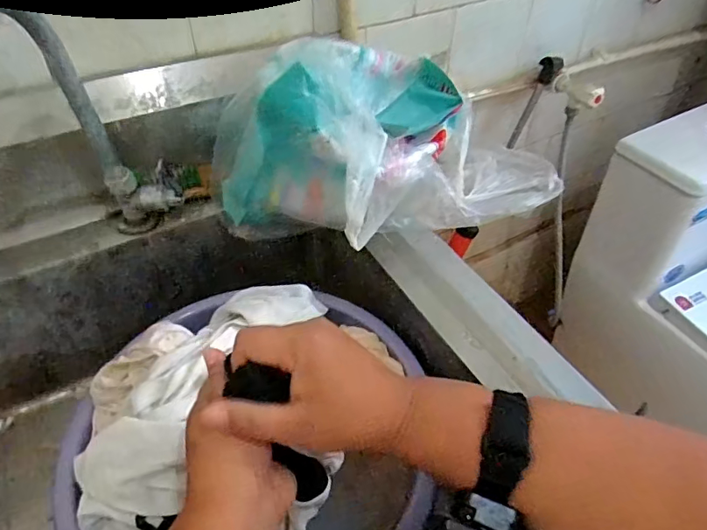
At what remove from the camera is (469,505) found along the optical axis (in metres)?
0.296

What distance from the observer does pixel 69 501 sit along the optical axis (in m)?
0.407

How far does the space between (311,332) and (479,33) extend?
2.130ft

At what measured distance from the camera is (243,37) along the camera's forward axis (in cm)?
59.9

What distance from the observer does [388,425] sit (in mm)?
306

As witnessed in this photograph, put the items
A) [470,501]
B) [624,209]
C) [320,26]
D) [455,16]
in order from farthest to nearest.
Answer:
[624,209] > [455,16] > [320,26] > [470,501]

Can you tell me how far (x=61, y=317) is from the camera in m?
0.574

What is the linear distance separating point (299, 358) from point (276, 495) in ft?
0.294

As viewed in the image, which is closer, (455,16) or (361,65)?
(361,65)

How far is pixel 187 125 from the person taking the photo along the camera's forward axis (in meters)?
0.569

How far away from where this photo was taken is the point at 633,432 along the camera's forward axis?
315mm

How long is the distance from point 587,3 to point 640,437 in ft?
2.636

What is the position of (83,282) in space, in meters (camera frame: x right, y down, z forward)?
(-0.301, 0.020, 0.557)

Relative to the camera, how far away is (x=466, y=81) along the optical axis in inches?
31.75

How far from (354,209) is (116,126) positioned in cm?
28.8

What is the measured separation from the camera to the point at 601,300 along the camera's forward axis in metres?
0.985

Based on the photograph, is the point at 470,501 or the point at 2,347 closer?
the point at 470,501

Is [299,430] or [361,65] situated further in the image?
[361,65]

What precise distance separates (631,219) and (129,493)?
88.8 cm

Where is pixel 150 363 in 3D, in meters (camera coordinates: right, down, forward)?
(-0.186, 0.091, 0.460)

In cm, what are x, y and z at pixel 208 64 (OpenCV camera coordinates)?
(-16.5, -22.9, 57.0)

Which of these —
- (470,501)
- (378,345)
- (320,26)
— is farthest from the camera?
(320,26)

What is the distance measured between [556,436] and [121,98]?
1.726ft
